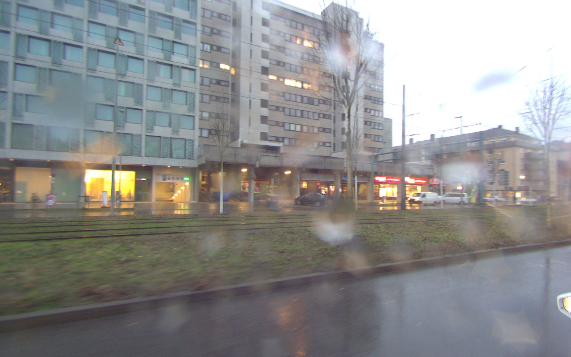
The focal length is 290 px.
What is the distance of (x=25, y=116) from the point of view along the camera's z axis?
28531 millimetres

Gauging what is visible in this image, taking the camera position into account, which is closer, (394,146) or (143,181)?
(143,181)

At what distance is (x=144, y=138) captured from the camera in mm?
34992

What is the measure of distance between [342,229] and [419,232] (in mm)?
2332

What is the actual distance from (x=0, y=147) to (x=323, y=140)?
47.2m

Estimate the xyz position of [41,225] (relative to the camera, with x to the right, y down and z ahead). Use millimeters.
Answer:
(-7719, 1348, 9173)

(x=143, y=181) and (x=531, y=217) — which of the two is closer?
(x=531, y=217)

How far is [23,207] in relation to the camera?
23678 mm

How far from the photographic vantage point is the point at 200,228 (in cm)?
799

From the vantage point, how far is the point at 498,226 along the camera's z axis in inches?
444

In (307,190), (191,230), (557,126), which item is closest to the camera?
(191,230)

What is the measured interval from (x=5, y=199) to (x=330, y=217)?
32411 millimetres

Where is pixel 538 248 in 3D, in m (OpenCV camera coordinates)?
(6.49, 1.69, 7.58)

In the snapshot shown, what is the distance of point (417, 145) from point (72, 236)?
3637cm

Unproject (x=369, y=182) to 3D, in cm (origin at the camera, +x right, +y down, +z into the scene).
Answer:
(1401, 28, 5040)

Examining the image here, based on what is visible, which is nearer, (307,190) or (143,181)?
(143,181)

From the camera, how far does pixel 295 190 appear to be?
143ft

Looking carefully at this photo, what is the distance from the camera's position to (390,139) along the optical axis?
79349mm

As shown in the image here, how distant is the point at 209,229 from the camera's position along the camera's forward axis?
861 cm

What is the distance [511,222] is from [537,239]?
19.1 ft

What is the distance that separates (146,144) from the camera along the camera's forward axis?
1385 inches

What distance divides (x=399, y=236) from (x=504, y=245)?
2.47 metres

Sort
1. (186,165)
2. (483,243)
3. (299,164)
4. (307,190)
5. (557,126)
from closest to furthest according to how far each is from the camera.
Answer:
(483,243)
(557,126)
(186,165)
(299,164)
(307,190)
